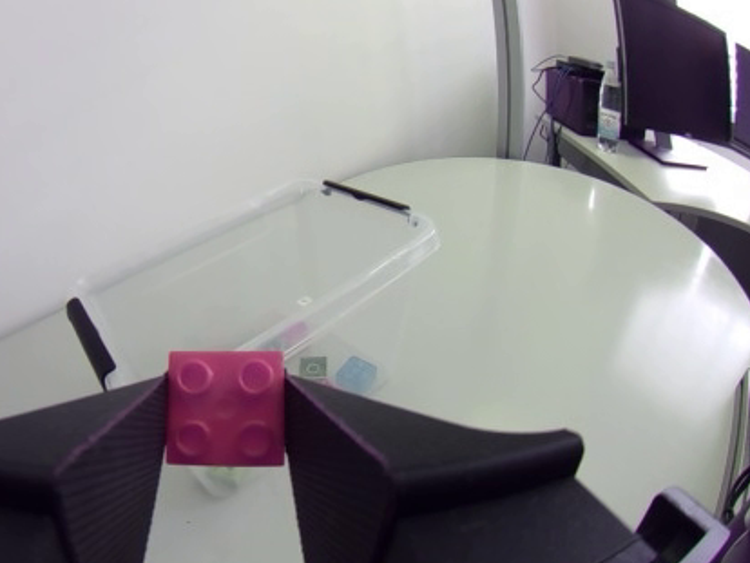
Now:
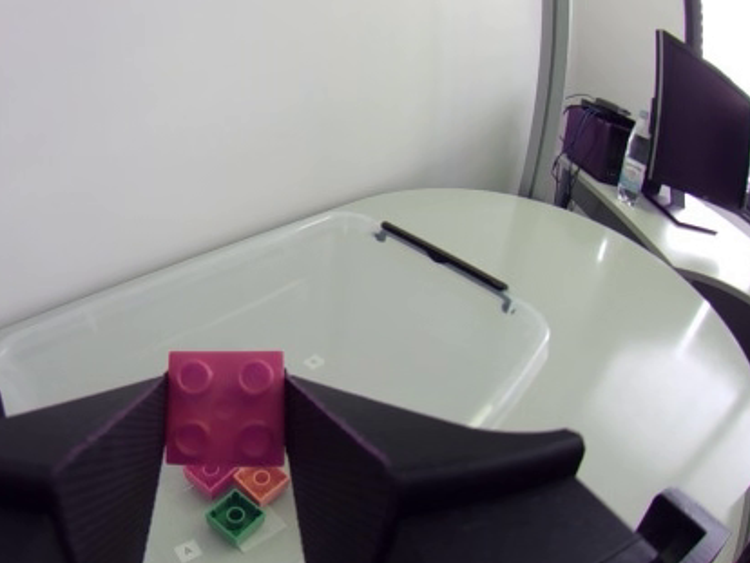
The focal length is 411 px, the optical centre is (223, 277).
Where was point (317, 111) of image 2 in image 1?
[296, 110]
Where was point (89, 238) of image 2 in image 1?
[123, 234]
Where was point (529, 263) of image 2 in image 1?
[497, 212]
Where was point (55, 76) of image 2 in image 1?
[81, 113]
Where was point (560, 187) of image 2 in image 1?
[550, 146]
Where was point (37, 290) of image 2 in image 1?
[85, 281]
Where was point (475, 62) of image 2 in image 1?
[441, 43]
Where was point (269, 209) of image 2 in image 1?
[267, 197]
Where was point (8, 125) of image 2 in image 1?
[50, 153]
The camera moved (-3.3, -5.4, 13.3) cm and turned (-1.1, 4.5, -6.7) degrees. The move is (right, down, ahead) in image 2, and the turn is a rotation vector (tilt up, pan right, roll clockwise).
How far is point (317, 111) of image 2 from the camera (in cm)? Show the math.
Same point in image 1: (296, 110)
Lens distortion: too large to triangulate
Depth ≈ 62.3 cm
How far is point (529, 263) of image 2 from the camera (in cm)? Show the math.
Same point in image 1: (497, 212)
Lens distortion: too large to triangulate
Depth ≈ 53.8 cm
